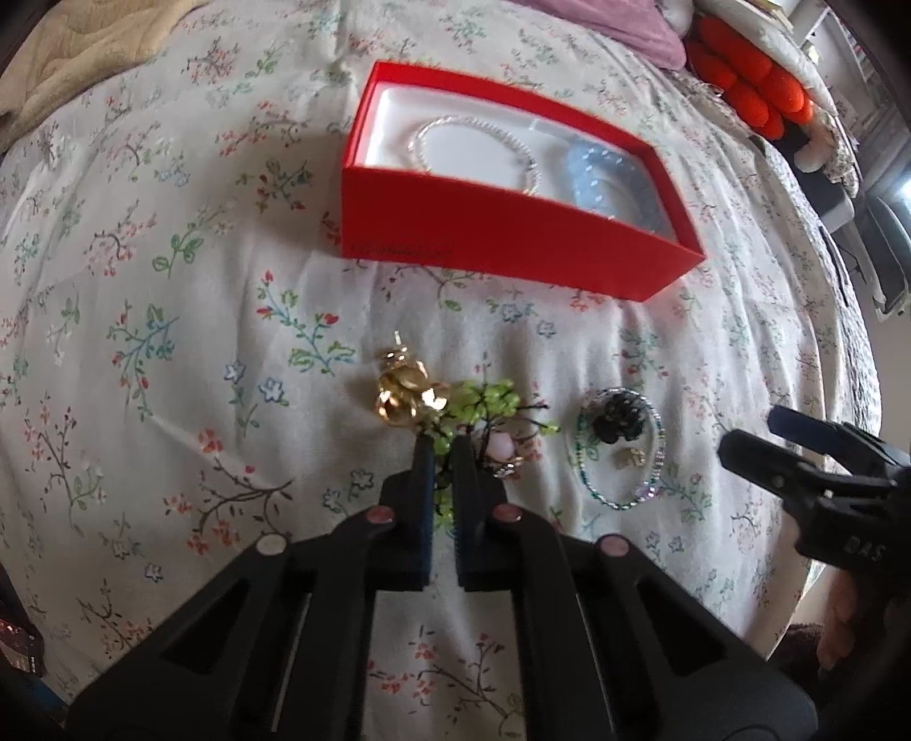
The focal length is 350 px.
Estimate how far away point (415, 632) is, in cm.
10.5
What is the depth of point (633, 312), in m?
0.18
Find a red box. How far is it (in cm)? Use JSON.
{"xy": [397, 214], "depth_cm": 12.5}
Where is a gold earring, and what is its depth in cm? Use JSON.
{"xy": [409, 399], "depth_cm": 13.0}
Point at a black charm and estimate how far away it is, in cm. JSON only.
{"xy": [624, 415], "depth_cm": 14.5}
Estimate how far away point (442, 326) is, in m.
0.15
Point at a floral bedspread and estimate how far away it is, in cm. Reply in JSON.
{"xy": [191, 341], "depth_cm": 11.8}
